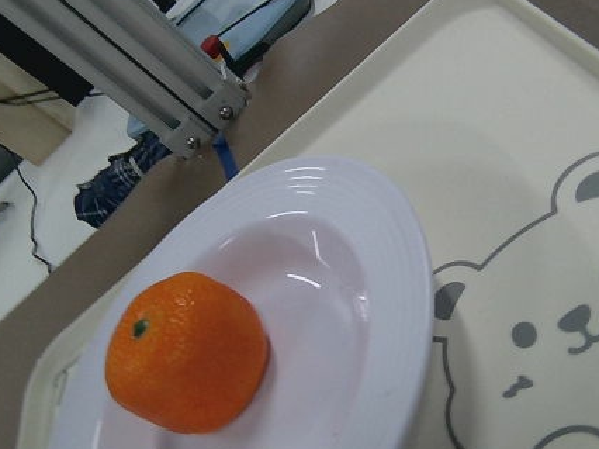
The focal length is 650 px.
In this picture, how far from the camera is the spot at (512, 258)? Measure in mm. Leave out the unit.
243
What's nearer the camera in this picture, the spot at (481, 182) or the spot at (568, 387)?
spot at (568, 387)
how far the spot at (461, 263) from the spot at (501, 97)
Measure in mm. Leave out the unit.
87
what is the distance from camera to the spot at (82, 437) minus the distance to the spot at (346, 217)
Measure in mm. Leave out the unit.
47
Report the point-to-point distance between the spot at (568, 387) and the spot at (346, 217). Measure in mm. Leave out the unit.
101
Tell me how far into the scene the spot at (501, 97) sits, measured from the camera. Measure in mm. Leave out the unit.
296
